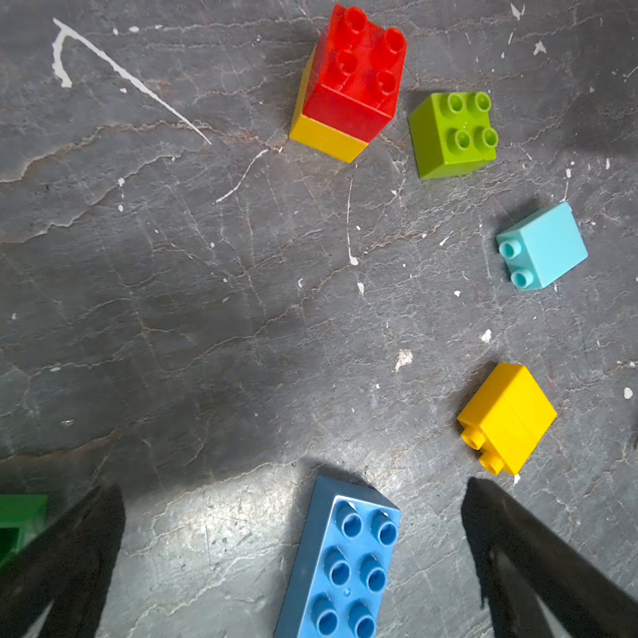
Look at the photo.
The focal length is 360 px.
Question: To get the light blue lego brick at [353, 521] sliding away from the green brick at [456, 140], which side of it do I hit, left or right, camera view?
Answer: right

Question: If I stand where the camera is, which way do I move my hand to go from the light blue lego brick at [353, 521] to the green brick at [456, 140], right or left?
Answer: right

